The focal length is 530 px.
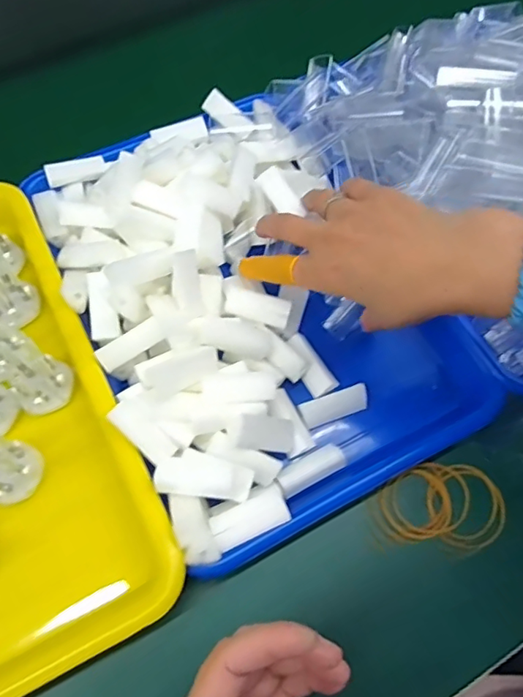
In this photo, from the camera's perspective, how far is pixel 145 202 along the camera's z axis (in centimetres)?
38.3

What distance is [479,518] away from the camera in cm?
34.5

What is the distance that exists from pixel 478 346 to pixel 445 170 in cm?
12.2

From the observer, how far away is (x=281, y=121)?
45.7cm

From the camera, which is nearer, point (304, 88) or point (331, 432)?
point (331, 432)

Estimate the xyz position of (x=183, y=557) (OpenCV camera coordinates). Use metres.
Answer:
(-0.043, 0.117, 0.297)

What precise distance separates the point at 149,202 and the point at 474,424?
0.897 feet

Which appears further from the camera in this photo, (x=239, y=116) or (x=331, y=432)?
(x=239, y=116)

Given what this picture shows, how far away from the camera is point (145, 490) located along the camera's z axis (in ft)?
1.031

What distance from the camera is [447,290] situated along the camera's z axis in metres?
0.270

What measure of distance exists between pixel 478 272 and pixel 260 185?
19.1 centimetres

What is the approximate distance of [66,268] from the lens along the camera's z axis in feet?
1.263

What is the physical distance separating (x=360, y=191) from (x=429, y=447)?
175 mm

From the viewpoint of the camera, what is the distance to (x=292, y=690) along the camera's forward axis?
0.273 metres

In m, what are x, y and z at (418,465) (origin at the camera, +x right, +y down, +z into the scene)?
(0.106, 0.079, 0.356)

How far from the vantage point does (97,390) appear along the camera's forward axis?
0.341 metres

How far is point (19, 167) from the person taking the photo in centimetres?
188.9

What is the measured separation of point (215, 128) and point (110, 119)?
1.881 metres

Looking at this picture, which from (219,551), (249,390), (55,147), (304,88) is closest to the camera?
(219,551)

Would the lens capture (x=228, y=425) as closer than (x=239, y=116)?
Yes

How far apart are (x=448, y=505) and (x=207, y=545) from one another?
0.161 metres

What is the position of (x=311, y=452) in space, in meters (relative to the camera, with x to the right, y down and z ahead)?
(0.033, 0.068, 0.348)

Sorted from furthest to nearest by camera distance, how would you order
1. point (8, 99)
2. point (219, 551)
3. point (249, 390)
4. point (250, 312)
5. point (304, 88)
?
point (8, 99) → point (304, 88) → point (250, 312) → point (249, 390) → point (219, 551)
